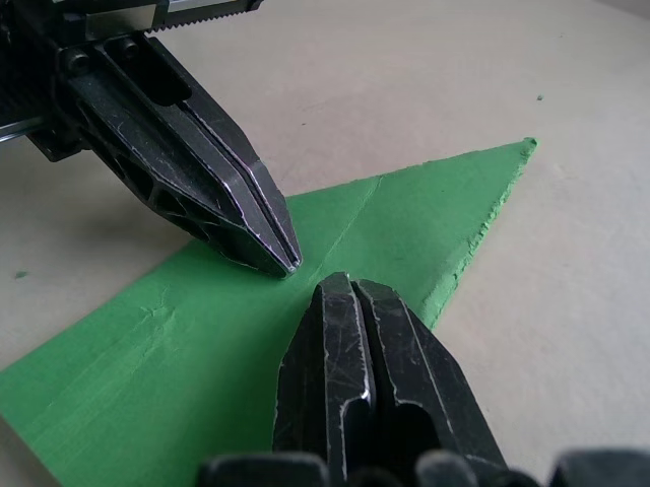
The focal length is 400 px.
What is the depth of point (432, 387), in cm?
6.1
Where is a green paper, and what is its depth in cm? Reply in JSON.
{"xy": [158, 385], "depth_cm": 9.3}
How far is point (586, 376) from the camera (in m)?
0.092
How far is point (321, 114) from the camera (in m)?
0.167
